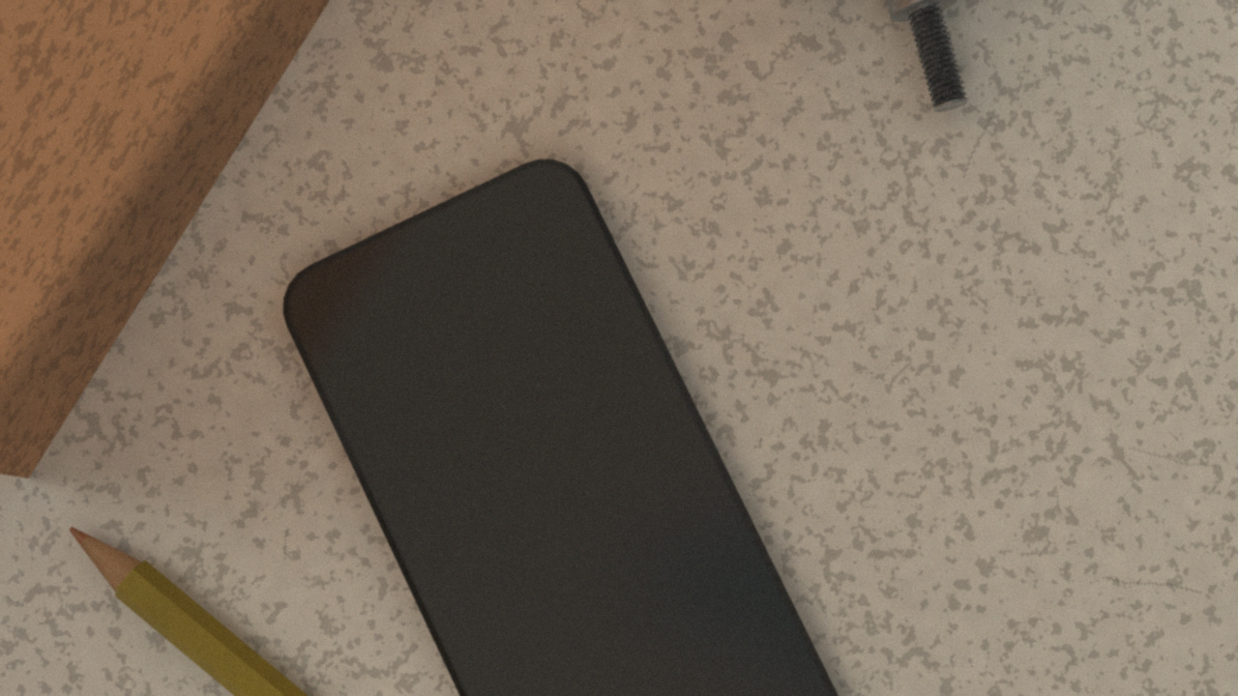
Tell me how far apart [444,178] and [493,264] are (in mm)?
25

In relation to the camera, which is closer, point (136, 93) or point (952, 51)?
point (136, 93)

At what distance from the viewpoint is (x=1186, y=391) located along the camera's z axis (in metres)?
0.406

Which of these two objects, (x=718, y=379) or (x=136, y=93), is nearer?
(x=136, y=93)

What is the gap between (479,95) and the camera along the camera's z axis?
41.4 cm

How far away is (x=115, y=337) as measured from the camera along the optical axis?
0.405 m

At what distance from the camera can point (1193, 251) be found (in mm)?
410

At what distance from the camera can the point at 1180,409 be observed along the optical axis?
0.406 m

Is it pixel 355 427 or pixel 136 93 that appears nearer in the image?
pixel 136 93

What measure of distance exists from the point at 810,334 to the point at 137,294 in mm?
148

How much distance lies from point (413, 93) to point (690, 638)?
0.136 metres

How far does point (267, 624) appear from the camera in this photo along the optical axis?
399 mm

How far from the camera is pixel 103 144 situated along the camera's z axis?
0.338 metres

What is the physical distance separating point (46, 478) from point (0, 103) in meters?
0.134

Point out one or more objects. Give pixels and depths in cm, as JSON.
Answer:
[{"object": "bolt", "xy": [932, 48], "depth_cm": 40.4}]

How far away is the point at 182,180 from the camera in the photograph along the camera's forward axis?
1.278 feet

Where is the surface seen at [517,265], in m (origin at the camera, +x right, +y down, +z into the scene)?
(-0.022, -0.018, 0.401)

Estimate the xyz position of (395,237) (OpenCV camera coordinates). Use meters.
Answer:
(-0.049, -0.024, 0.401)
